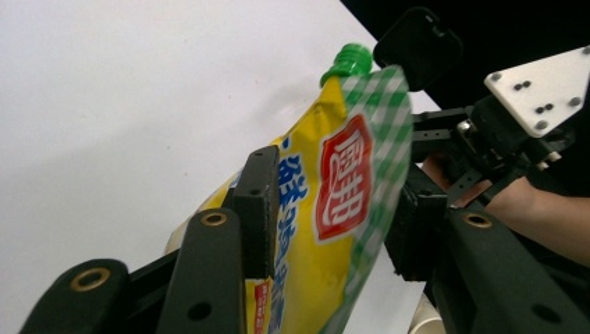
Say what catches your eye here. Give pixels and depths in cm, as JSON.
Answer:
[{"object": "pouch", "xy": [334, 174], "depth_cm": 10.2}]

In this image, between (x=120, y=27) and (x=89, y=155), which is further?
(x=120, y=27)

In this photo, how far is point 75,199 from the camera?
0.212 m

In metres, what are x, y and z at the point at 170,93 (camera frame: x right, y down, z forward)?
(-0.121, -0.071, 0.293)

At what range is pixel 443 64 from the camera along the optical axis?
0.312 metres

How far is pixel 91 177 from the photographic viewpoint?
22.3 centimetres

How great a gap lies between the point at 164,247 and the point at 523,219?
1.127 ft

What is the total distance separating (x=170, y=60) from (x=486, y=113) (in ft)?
0.975

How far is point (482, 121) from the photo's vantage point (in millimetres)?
239

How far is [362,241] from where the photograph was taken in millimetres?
92

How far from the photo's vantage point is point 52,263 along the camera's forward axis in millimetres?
189

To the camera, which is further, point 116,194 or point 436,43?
point 436,43

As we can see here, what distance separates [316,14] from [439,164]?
35.1 cm

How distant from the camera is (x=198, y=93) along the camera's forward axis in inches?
12.22

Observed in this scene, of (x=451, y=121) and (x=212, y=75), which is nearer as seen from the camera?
(x=451, y=121)

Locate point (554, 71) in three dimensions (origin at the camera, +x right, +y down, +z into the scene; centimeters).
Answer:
(18.2, -6.7, 21.1)

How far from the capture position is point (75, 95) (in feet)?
0.808

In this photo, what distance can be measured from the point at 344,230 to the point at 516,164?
0.217 m
